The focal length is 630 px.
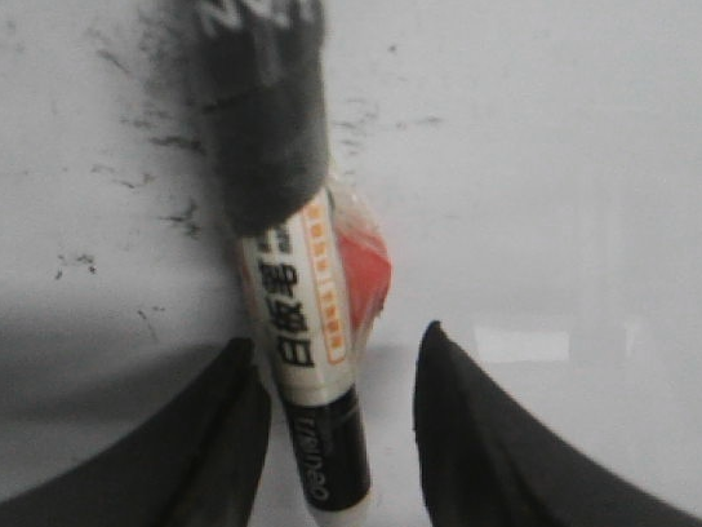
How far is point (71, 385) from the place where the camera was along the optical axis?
0.492ft

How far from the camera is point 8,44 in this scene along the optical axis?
11.1cm

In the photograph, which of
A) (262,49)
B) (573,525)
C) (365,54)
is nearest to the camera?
(573,525)

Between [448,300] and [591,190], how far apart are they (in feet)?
0.13

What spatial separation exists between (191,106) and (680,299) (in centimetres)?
11.7

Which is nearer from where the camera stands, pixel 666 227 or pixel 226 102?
pixel 226 102

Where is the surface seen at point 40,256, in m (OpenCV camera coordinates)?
(-0.065, -0.002, 0.134)

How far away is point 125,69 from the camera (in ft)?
0.38

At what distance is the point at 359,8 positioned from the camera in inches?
4.42

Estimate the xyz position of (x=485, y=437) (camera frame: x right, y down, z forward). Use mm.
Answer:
(18, 23, 87)

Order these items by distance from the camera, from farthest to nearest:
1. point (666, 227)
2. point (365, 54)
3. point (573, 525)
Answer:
point (666, 227) → point (365, 54) → point (573, 525)

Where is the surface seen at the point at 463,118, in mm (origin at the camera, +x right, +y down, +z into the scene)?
(22, -29, 124)

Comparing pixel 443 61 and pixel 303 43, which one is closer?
pixel 303 43

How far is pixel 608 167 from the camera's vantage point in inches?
5.17

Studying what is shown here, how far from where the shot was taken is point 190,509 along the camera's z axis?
0.08 m

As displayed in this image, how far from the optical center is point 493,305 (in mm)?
149

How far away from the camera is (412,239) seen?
138 mm

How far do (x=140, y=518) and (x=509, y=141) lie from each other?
0.10 meters

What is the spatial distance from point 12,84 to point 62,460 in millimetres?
95

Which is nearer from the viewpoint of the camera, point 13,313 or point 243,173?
point 243,173

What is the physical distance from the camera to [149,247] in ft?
0.44

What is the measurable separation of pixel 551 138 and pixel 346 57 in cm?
4.5

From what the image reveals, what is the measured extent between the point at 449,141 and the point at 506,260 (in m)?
0.03
